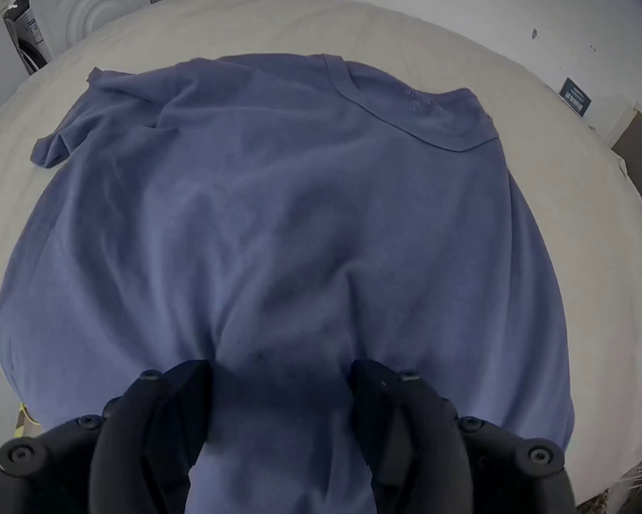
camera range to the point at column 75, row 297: 12 centimeters
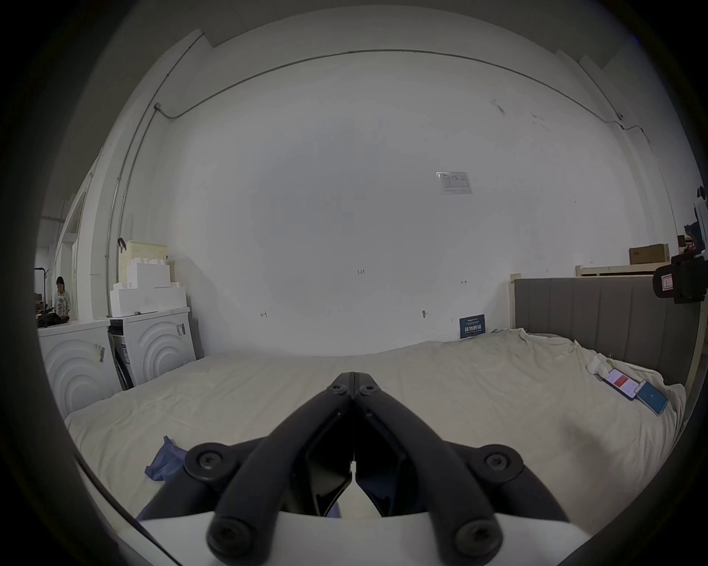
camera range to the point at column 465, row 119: 112 centimeters
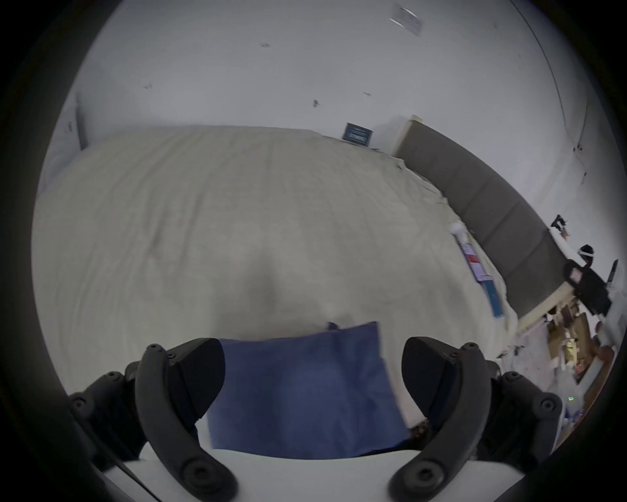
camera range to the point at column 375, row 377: 21 centimeters
